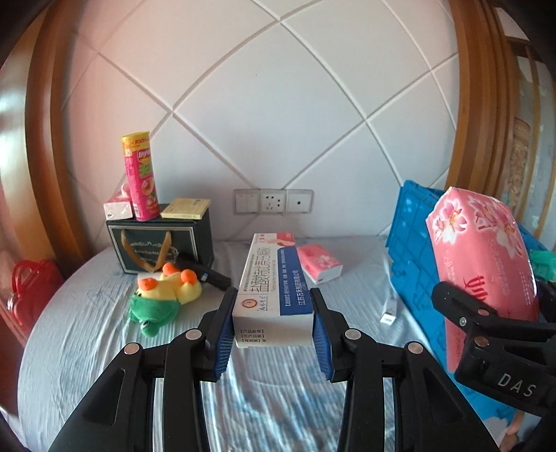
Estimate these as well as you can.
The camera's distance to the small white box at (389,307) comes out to 43.5 cm.
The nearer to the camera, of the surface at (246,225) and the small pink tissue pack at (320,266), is the small pink tissue pack at (320,266).
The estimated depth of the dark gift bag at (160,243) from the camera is 45.8 cm.
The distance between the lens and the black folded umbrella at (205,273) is 47.6 cm.
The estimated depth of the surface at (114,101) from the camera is 40.7 cm.
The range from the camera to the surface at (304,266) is 56.6 cm.
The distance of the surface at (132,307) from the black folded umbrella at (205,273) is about 19.0 cm.
